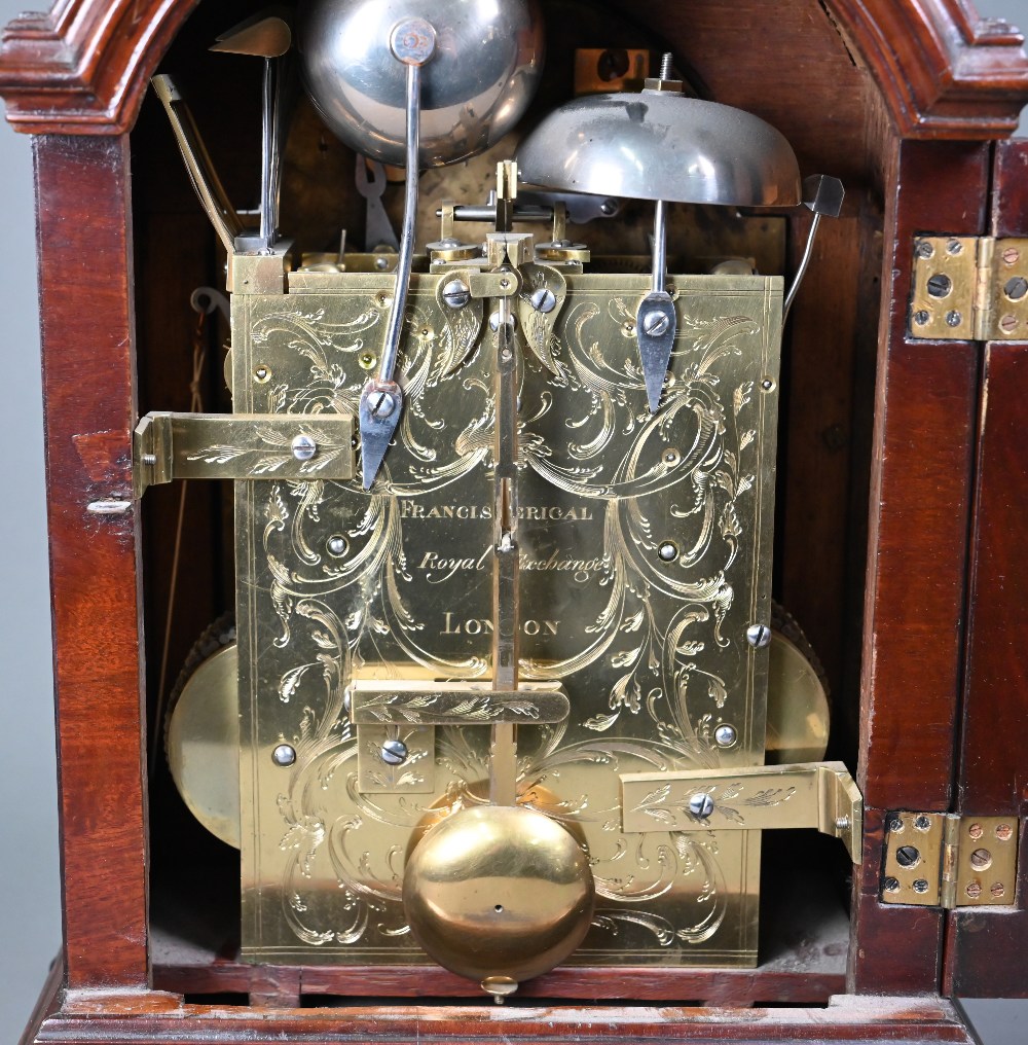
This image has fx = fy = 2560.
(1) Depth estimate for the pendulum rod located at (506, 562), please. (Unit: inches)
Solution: 29.2
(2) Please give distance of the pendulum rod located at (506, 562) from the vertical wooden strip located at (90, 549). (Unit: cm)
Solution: 11.9
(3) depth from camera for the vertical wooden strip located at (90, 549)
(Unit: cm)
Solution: 71.9
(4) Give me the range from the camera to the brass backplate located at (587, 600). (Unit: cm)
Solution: 75.7
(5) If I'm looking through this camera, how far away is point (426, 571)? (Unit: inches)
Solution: 29.7
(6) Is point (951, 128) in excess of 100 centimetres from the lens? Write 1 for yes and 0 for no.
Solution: 0
